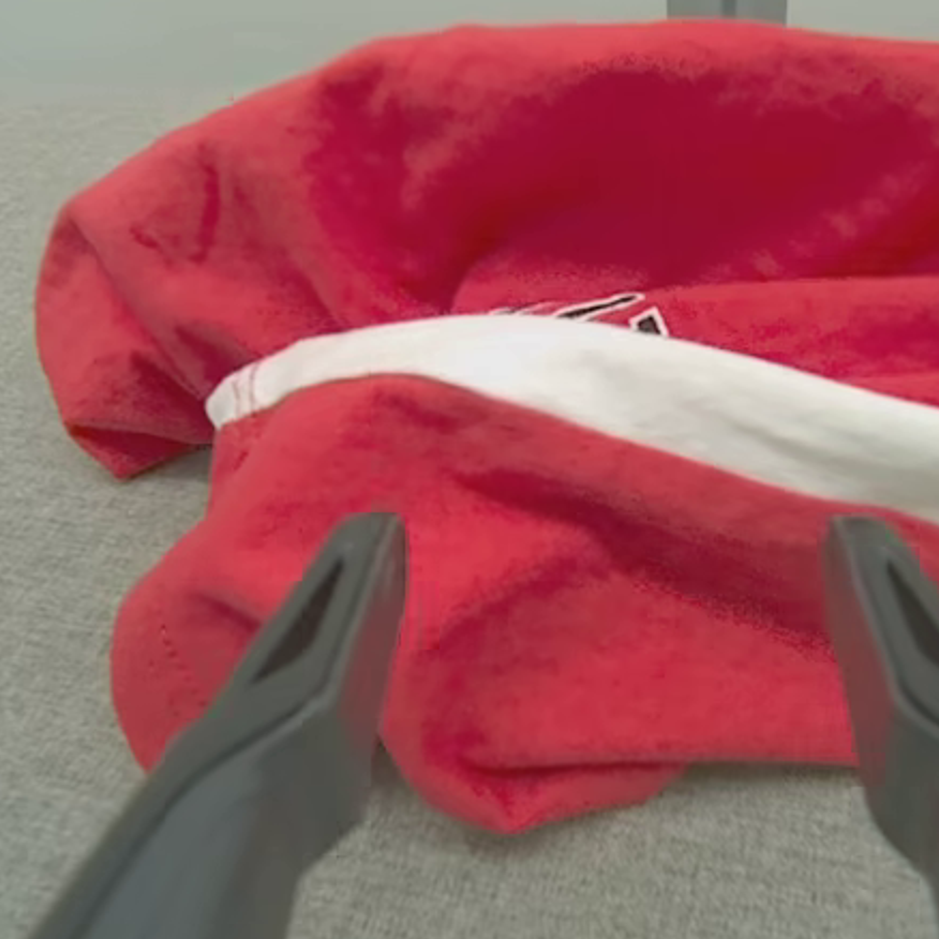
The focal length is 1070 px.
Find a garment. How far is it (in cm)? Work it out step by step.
Pixel: (914, 206)
Opposite edges: (663, 24), (802, 762)
Span in the image = sqrt((802 - 663)**2 + (762 - 24)**2) = 751 px
Real span ~ 11.2 cm
Distance = focal length * real span / span in the image = 1070 * 11.2 / 751 = 16.0 cm
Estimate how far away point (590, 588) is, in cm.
16.1
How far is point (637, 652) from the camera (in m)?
0.163
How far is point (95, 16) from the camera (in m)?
0.779
